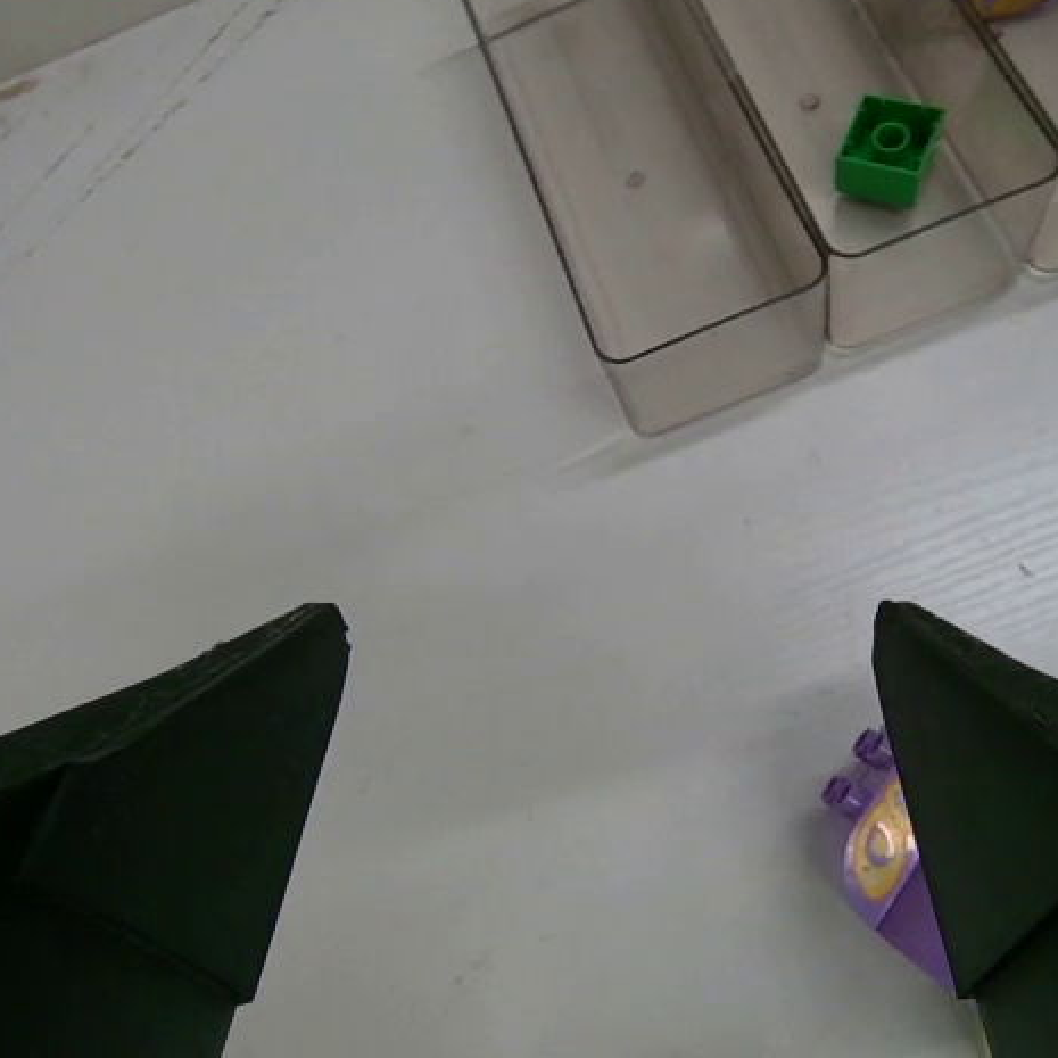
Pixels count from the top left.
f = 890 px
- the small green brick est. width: 34 mm
